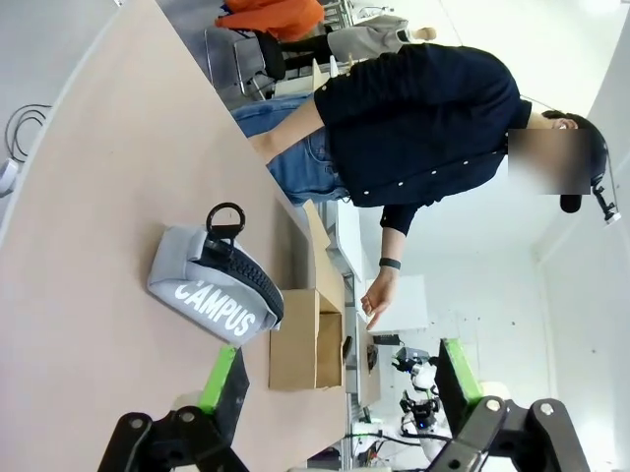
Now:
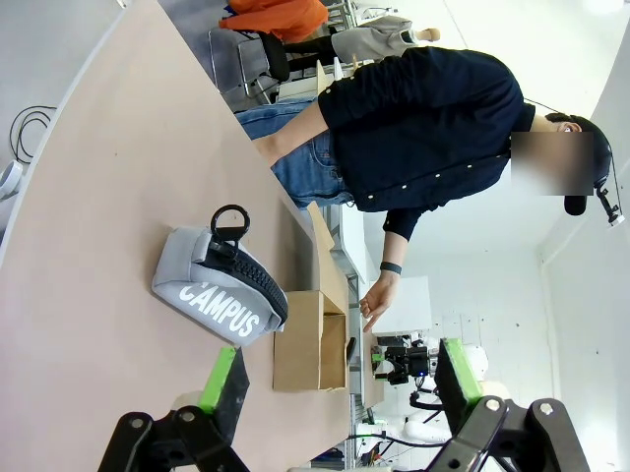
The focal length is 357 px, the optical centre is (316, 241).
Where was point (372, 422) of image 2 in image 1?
[369, 421]
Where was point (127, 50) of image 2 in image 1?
[123, 48]
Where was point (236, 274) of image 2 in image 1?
[232, 273]
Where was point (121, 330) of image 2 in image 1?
[116, 329]
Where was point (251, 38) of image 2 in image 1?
[247, 37]
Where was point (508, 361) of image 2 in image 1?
[504, 360]
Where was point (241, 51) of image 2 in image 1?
[237, 50]
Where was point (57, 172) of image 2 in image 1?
[52, 170]
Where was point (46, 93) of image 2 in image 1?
[42, 92]
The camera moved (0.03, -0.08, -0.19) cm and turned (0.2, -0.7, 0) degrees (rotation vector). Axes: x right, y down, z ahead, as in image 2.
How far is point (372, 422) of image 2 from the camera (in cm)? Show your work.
Same point in image 1: (369, 421)
Lens distortion: too large to triangulate
Depth ≈ 223.7 cm
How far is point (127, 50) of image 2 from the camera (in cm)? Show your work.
Same point in image 1: (123, 48)
Lens distortion: too large to triangulate
Depth ≈ 31.3 cm
